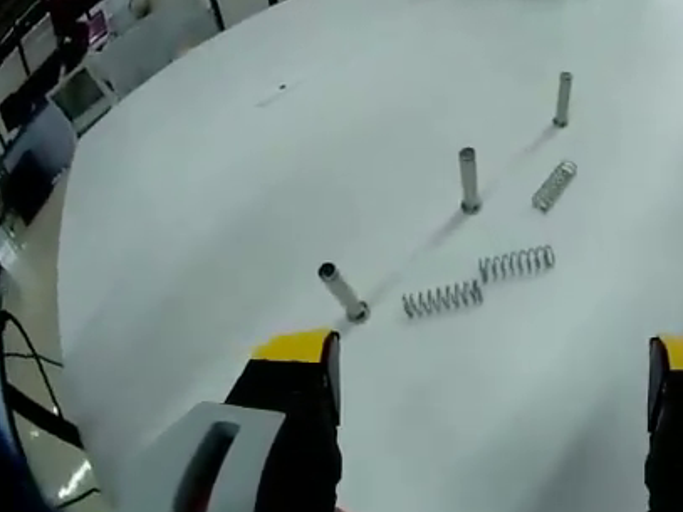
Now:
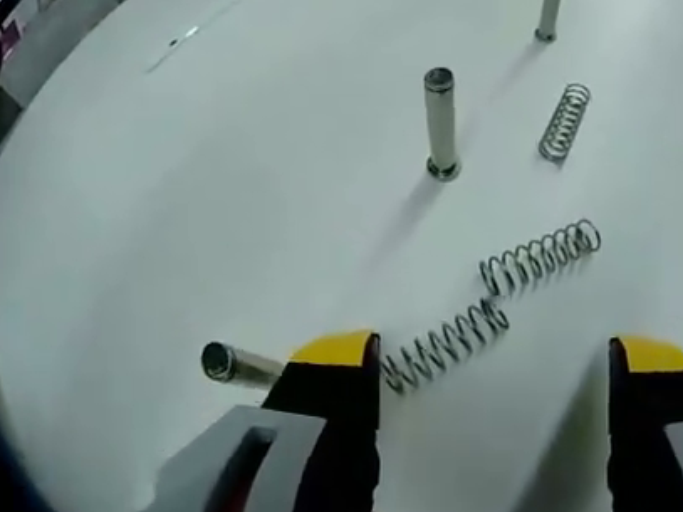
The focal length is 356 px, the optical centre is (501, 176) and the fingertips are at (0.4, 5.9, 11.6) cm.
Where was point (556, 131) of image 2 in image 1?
[545, 191]
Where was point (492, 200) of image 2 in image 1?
[495, 230]
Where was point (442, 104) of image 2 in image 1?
[467, 168]
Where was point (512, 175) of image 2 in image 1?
[512, 217]
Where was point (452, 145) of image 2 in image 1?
[475, 193]
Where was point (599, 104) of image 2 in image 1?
[585, 175]
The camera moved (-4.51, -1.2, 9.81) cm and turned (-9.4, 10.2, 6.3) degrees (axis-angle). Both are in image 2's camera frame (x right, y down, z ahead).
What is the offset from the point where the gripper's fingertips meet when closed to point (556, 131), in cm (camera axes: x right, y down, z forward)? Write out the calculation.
Same point in image 1: (545, 191)
Lens distortion: small
With the camera's turn undone = (545, 191) rotated by (9.4, -10.2, -6.3) degrees = (480, 131)
Parallax in x = 480 - 556 = -76 px
Pixels from centre = 480 - 501 = -21 px
Depth = (focal length × move right - pixels from centre × move ahead) / parallax = (356 × (-4.51) - (-21) × 9.81) / (-76) = (-1605.56 - (-206.01)) / (-76) = -1399.55 / (-76) = 18.4 cm
Right of the camera = (x - centre x) × depth / focal length = (556 - 501) × 18.4 / 356 = 2.8 cm
Down from the camera = (y - centre y) × depth / focal length = (131 - 176) × 18.4 / 356 = -2.3 cm
Offset = (right, down, depth) - fingertips = (2.8, -2.3, 18.4) - (0.4, 5.9, 11.6) = (2.4, -8.2, 6.8) cm
Would closing now pinch that exact spot? no
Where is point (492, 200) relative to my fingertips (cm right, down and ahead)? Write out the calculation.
Same point in image 1: (495, 230)
Lens distortion: small
With the camera's turn undone = (495, 230) rotated by (9.4, -10.2, -6.3) degrees = (434, 175)
Parallax in x = 434 - 492 = -58 px
Pixels from centre = 434 - 501 = -67 px
Depth = (focal length × move right - pixels from centre × move ahead) / parallax = (356 × (-4.51) - (-67) × 9.81) / (-58) = (-1605.56 - (-657.27)) / (-58) = -948.29 / (-58) = 16.3 cm
Right of the camera = (x - centre x) × depth / focal length = (492 - 501) × 16.3 / 356 = -0.4 cm
Down from the camera = (y - centre y) × depth / focal length = (200 - 176) × 16.3 / 356 = 1.1 cm
Offset = (right, down, depth) - fingertips = (-0.4, 1.1, 16.3) - (0.4, 5.9, 11.6) = (-0.8, -4.8, 4.7) cm
Would closing now pinch that exact spot? no
